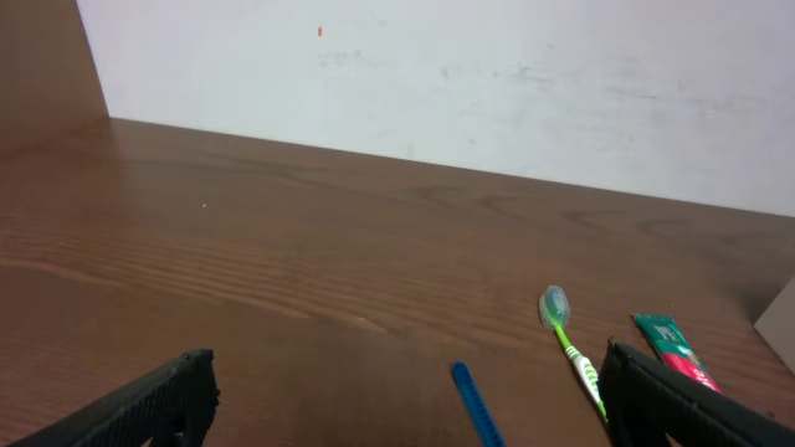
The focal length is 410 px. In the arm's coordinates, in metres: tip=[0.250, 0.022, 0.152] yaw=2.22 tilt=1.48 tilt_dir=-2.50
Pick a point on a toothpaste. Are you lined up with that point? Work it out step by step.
Toothpaste: pixel (658, 328)
Going straight down, the gripper lands: below the picture
Error right in the picture ≈ 0.239 m
Error up in the picture ≈ 0.183 m
Picture right, in the arm's axes = (cos(yaw), sin(yaw)) = (cos(2.22), sin(2.22)) = (-0.605, 0.797)
Picture up, in the arm's axes = (-sin(yaw), cos(yaw)) = (-0.797, -0.605)
Move = error right × picture right + error up × picture up = 0.239 × (-0.605, 0.797) + 0.183 × (-0.797, -0.605) = (-0.290, 0.080) m
New position = tip + move = (0.250, 0.022) + (-0.290, 0.080) = (-0.040, 0.102) m
Distance to move = √((-0.290)² + 0.080²) = 0.301 m
Lined up (within 0.02 m)? 0.301 ≥ 0.02, so no
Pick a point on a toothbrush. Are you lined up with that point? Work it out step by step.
Toothbrush: pixel (553, 303)
Going straight down, the gripper lands: below the picture
Error right in the picture ≈ 0.148 m
Error up in the picture ≈ 0.194 m
Picture right, in the arm's axes = (cos(yaw), sin(yaw)) = (cos(2.22), sin(2.22)) = (-0.605, 0.797)
Picture up, in the arm's axes = (-sin(yaw), cos(yaw)) = (-0.797, -0.605)
Move = error right × picture right + error up × picture up = 0.148 × (-0.605, 0.797) + 0.194 × (-0.797, -0.605) = (-0.244, 0.001) m
New position = tip + move = (0.250, 0.022) + (-0.244, 0.001) = (0.006, 0.023) m
Distance to move = √((-0.244)² + 0.001²) = 0.244 m
Lined up (within 0.02 m)? 0.244 ≥ 0.02, so no
